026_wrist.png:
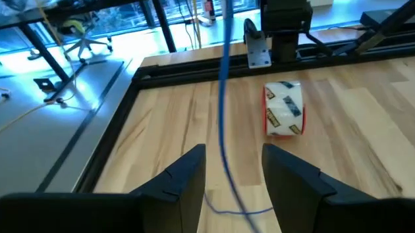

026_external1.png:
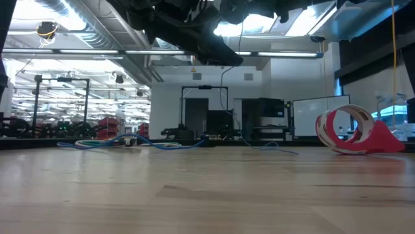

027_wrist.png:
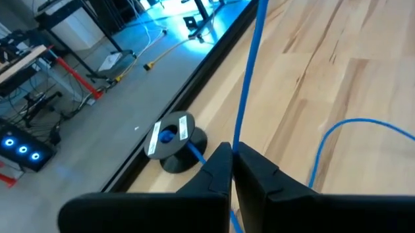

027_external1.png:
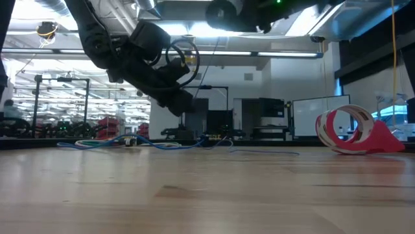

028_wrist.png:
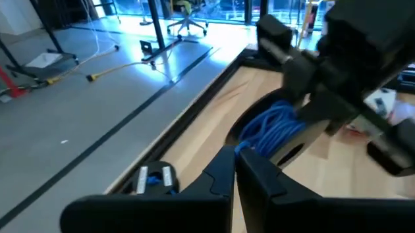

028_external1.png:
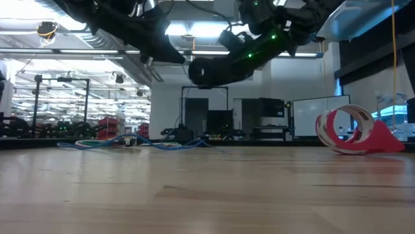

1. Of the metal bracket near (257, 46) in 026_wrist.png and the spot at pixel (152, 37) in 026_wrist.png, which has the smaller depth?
the metal bracket near (257, 46) in 026_wrist.png
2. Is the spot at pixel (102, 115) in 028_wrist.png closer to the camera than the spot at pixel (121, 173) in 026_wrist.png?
nope
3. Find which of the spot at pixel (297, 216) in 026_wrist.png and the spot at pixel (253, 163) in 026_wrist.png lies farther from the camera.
the spot at pixel (253, 163) in 026_wrist.png
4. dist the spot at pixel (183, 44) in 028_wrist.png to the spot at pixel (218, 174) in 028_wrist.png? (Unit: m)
3.26 m
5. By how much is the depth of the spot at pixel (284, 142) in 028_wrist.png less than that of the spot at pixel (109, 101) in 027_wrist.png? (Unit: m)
2.38 m
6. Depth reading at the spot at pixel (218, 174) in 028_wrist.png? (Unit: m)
0.07 m
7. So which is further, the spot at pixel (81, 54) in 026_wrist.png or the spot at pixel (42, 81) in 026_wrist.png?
the spot at pixel (81, 54) in 026_wrist.png
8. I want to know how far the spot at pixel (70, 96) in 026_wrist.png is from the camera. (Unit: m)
2.34 m
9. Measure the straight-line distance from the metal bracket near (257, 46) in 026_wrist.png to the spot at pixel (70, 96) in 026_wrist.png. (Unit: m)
2.42 m
